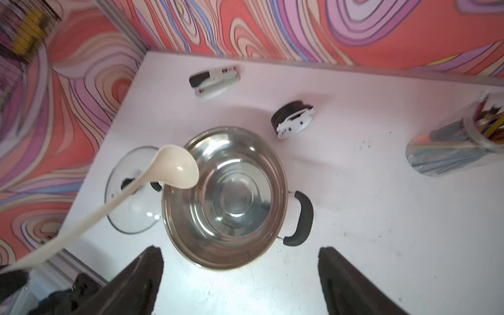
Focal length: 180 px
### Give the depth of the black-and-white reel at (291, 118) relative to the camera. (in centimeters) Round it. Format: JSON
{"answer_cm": 38}

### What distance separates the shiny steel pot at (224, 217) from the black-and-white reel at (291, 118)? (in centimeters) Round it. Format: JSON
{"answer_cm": 28}

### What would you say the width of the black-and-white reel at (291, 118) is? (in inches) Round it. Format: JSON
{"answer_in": 4}

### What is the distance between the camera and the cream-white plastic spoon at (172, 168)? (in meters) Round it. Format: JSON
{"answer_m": 0.32}

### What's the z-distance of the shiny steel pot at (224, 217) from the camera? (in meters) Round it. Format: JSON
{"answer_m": 0.46}

